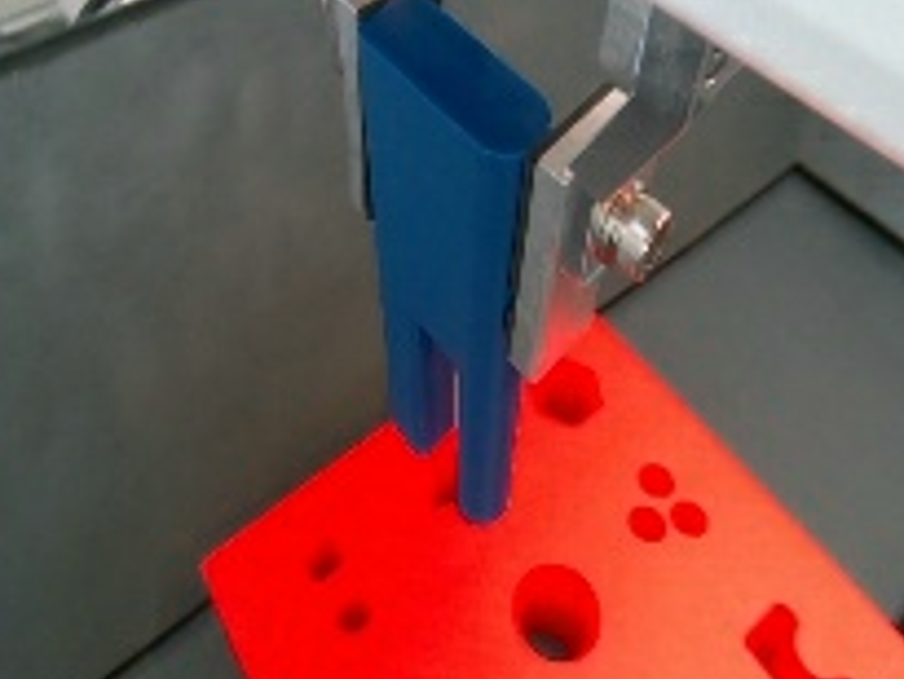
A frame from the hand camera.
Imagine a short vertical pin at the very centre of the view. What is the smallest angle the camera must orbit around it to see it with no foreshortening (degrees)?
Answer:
44
